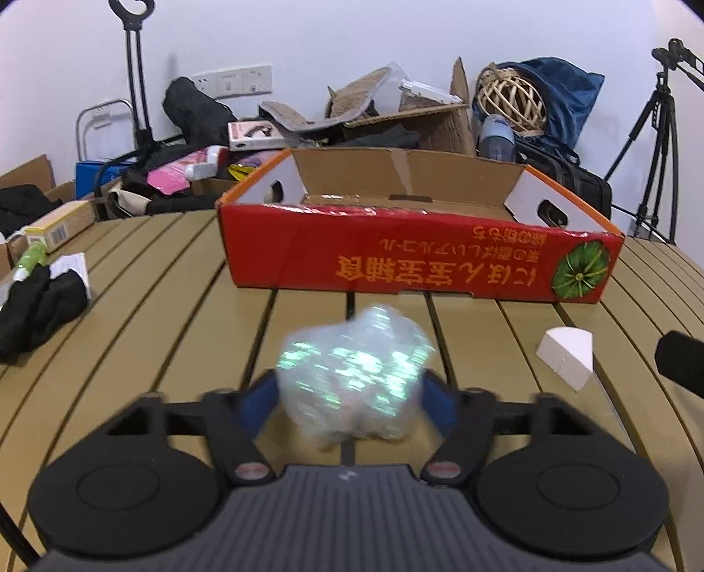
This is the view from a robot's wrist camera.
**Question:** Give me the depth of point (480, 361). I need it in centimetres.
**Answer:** 19.5

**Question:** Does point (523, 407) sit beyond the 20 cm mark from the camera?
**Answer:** Nope.

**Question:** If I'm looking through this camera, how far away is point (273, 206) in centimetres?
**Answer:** 21.7

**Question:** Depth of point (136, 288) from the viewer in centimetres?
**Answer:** 26.2

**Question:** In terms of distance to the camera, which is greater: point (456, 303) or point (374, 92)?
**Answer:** point (374, 92)

